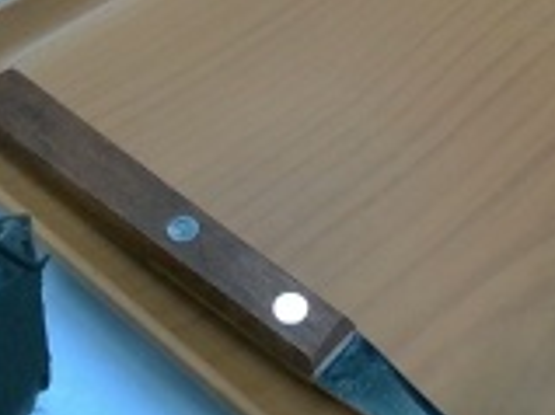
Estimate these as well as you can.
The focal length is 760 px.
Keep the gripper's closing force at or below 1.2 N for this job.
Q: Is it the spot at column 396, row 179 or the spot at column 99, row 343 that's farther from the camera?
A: That's the spot at column 396, row 179.
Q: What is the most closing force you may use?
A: You may use at most 1.2 N of closing force.
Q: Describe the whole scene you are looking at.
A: A utensil with a dark wooden handle, two round rivets and a metal blade lies on a light wood-grained surface with a raised edge. A bluish-white area shows beyond the edge at the lower left, with a dark object at the left side of the view.
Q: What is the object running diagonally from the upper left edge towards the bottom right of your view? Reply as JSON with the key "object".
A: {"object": "utensil with a dark wooden handle and a metal blade"}
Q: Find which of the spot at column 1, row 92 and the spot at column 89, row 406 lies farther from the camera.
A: The spot at column 1, row 92 is further.
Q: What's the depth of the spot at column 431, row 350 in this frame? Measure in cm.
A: It's 15.3 cm away.
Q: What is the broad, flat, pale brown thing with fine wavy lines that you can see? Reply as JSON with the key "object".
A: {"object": "wood-grained surface with a raised edge"}
